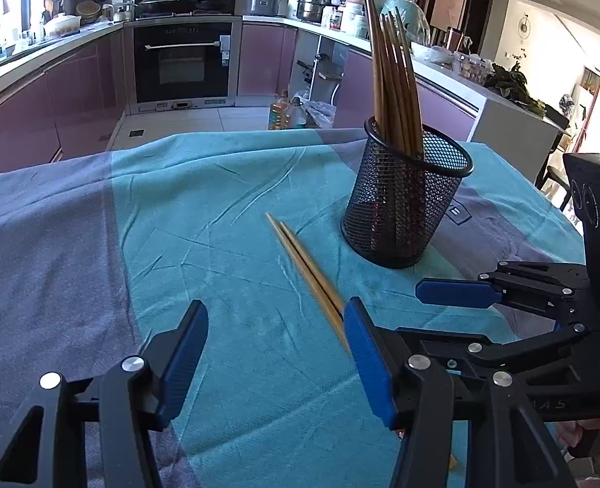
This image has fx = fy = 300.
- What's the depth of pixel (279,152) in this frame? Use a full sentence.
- Pixel (279,152) is at a depth of 318 millimetres.
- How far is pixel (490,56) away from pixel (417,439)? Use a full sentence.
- The vector from pixel (490,56) to pixel (417,439) has a length of 4950 millimetres.
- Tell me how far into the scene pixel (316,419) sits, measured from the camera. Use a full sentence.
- The camera is separated from pixel (316,419) by 142 millimetres.
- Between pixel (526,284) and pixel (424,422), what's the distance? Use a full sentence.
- The straight-line distance between pixel (526,284) and pixel (424,422) is 146 millimetres.
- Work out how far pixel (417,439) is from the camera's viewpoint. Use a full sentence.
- The range from the camera to pixel (417,439) is 52 millimetres.
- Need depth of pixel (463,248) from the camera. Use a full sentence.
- Pixel (463,248) is at a depth of 268 millimetres.
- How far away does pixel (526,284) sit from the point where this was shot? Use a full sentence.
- Pixel (526,284) lies at roughly 147 millimetres from the camera.
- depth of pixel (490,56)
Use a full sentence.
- From the look of it, pixel (490,56) is 3079 millimetres from the camera.
